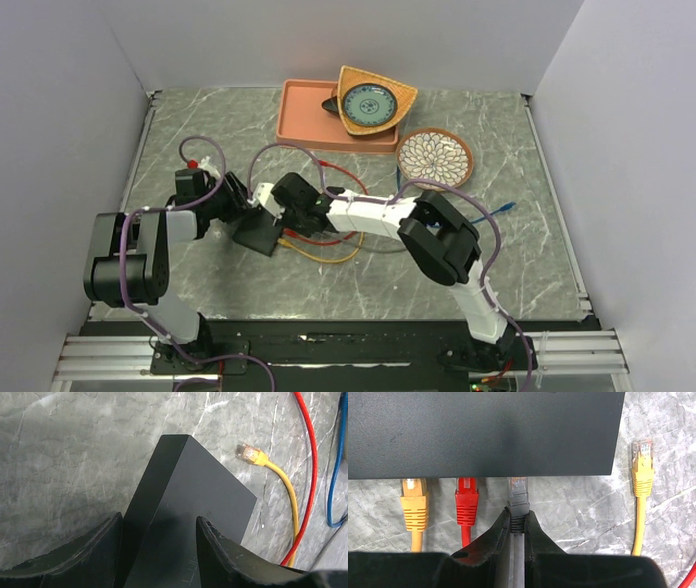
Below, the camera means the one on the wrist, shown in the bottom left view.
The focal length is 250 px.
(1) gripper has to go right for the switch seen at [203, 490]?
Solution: yes
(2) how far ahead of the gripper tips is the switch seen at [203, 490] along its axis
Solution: 1.0 inches
